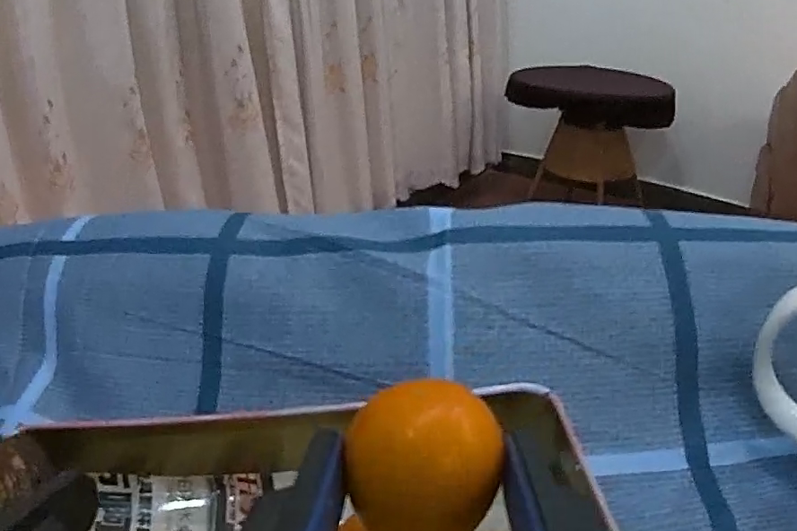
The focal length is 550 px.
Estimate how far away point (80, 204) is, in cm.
102.0
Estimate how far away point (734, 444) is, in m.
0.198
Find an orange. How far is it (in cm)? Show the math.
Location: (424, 447)
Endpoints: (345, 466), (501, 466)
Apparent size = 501 − 345 = 156 px
True size ≈ 3.1 cm
Depth = focal length × true size / apparent size = 550 × 3.1 / 156 = 10.9 cm
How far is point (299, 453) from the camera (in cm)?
18.5
